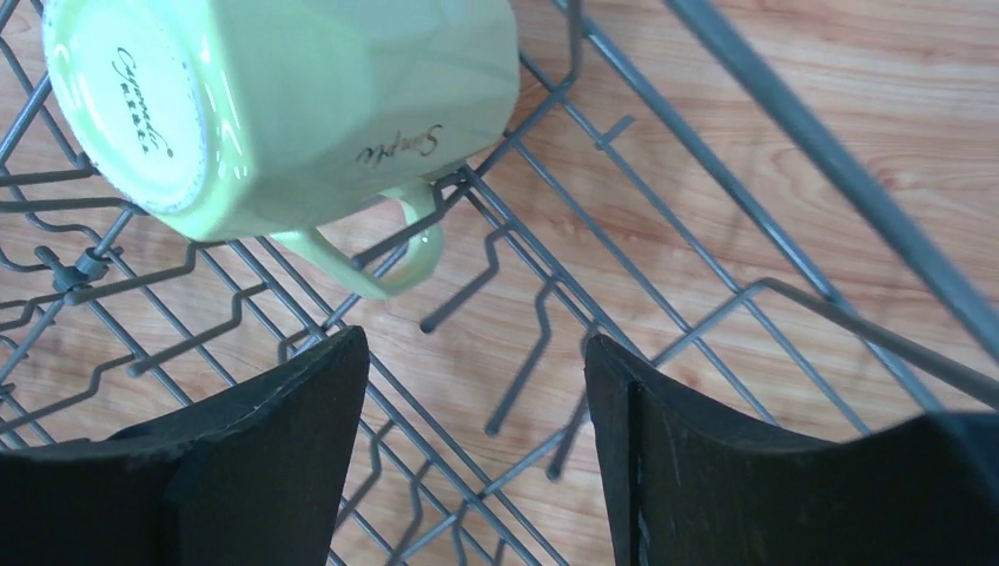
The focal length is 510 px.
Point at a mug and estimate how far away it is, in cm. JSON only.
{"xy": [265, 112], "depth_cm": 10.3}
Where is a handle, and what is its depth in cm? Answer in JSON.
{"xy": [306, 242], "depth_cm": 14.6}
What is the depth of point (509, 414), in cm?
27.0
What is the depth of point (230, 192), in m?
0.108
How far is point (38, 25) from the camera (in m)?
0.277
